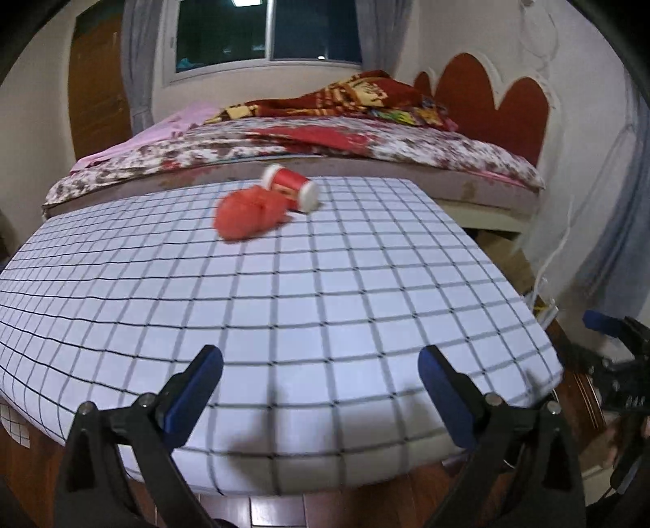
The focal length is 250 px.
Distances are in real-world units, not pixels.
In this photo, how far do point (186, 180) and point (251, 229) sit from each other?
38.0cm

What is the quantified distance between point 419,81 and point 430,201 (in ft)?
5.664

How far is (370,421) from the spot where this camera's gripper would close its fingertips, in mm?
82

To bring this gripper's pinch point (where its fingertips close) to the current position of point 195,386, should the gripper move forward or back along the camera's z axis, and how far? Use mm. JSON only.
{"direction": "back", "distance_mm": 50}

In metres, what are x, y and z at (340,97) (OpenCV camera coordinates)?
(0.136, -1.068, 1.198)

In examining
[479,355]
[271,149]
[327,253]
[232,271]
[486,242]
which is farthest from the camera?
[486,242]

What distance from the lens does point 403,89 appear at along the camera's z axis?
1.074m

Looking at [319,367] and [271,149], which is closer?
[319,367]

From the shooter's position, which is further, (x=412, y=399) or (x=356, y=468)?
(x=412, y=399)

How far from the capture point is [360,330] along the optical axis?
21.9cm

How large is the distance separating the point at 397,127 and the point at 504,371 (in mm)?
1136

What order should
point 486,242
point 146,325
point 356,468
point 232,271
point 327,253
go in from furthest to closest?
point 486,242 → point 327,253 → point 232,271 → point 146,325 → point 356,468

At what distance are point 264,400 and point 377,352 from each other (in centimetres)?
10.0

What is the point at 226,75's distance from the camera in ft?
4.480

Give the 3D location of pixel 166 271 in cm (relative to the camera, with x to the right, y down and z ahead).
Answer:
(-19.3, -0.7, 27.7)

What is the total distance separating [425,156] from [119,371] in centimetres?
76.1

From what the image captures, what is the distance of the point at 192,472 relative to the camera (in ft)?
0.389

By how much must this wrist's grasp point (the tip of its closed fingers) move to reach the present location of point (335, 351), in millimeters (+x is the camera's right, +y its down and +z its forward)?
(15, 27, 71)

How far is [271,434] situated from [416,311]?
17.5 centimetres

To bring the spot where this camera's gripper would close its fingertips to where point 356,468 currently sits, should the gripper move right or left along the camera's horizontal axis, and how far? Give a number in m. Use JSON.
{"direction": "right", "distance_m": 0.026}

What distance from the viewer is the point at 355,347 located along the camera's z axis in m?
0.205

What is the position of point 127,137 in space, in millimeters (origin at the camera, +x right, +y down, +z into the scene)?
(-1581, -1160, 1369)

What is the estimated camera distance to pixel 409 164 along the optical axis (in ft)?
1.920

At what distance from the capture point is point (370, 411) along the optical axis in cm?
16.0

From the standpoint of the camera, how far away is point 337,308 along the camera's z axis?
239 millimetres

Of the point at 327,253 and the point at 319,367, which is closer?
the point at 319,367

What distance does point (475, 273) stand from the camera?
11.02 inches
